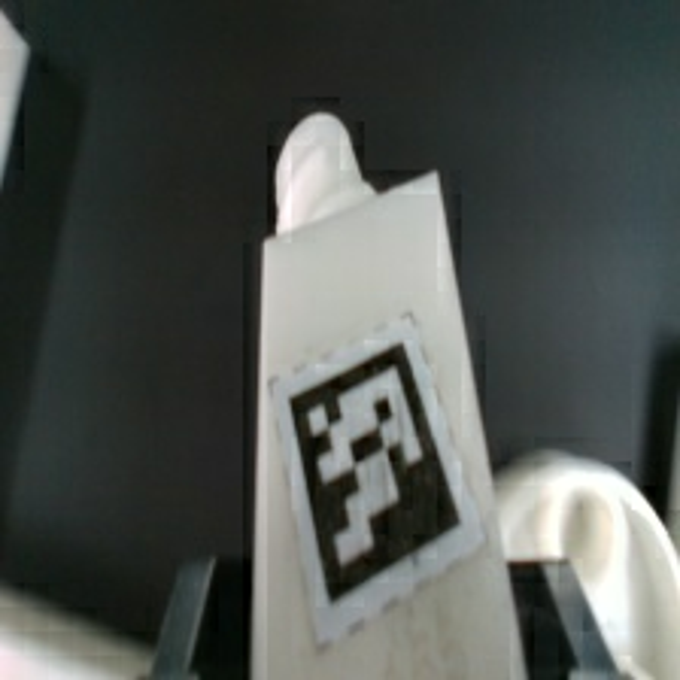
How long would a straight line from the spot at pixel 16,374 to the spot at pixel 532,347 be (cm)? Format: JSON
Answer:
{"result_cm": 25.8}
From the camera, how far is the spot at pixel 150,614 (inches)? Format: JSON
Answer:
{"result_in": 9.2}
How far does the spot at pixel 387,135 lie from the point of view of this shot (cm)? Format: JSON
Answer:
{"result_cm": 24.7}
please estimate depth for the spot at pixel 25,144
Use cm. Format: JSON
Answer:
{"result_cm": 24.2}
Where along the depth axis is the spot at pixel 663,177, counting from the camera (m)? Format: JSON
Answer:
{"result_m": 0.251}
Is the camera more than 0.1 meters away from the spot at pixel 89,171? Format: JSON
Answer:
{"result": true}
